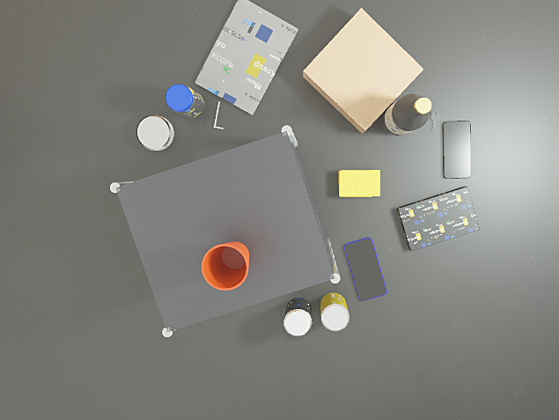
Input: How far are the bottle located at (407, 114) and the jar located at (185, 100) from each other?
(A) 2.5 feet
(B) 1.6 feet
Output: B
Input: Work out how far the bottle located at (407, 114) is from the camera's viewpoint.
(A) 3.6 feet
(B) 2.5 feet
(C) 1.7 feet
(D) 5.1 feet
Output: A
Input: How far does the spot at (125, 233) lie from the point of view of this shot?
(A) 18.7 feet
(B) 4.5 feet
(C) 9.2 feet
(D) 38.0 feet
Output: B
